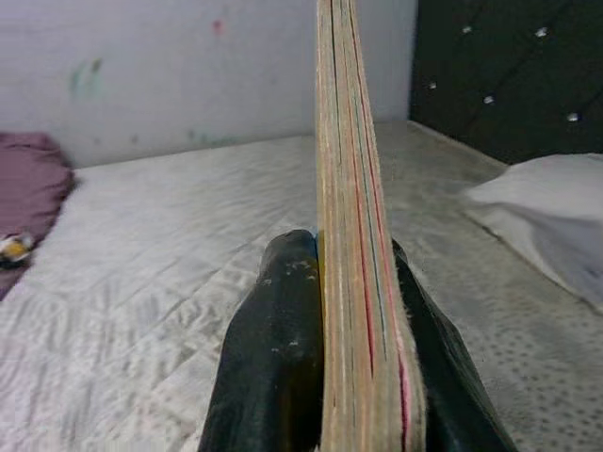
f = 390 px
Seen from the camera, the spot at (70,435) lies at a depth of 46.2 centimeters.
Straight-line distance, the spot at (86,259) to the spot at (70,435): 40.2 centimeters.
Relative to the camera, the spot at (86,259) sits at a depth of 78.1 centimeters.
From the spot at (120,405) to the spot at (474,18) it is 121.9 centimeters.
The distance from the camera to the spot at (40,221) is 88.7 centimeters.
